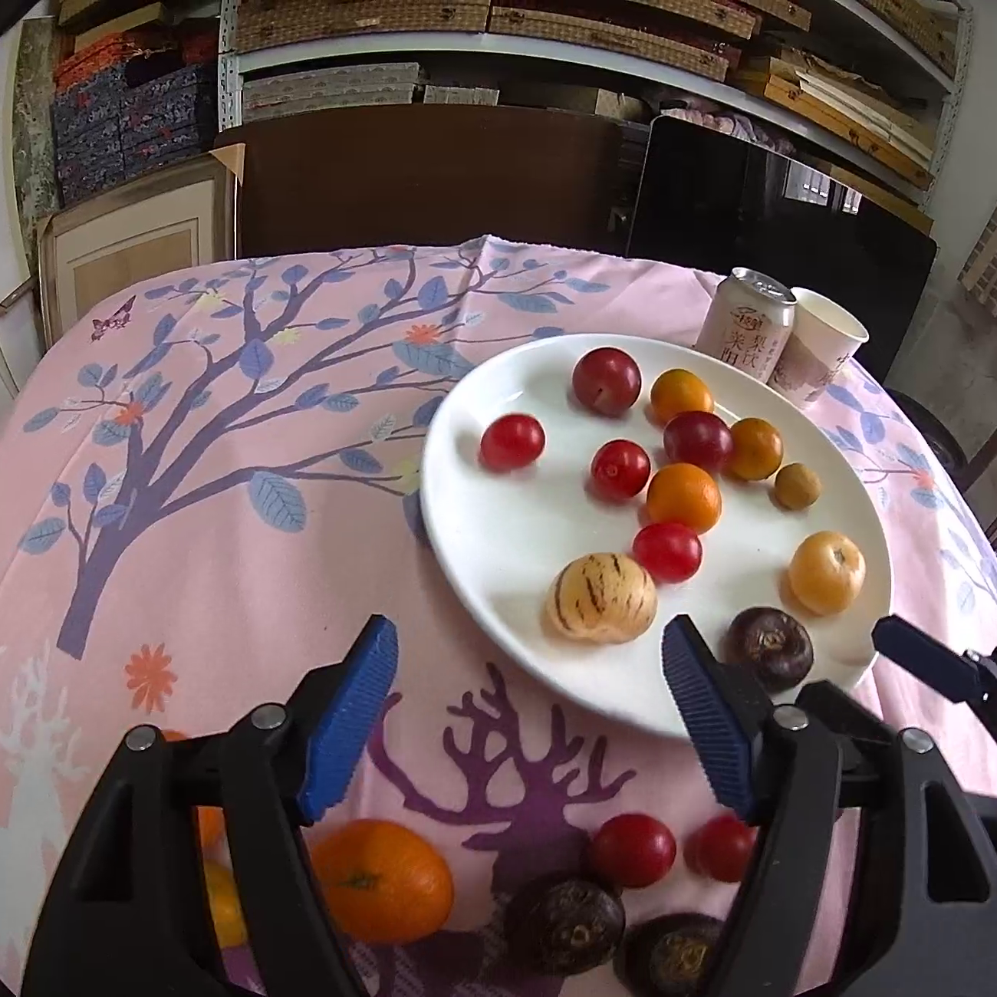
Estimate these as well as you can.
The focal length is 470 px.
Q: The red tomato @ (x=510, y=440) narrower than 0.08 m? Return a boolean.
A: true
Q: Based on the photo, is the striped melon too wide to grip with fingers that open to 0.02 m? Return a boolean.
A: true
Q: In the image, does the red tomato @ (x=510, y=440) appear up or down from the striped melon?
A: up
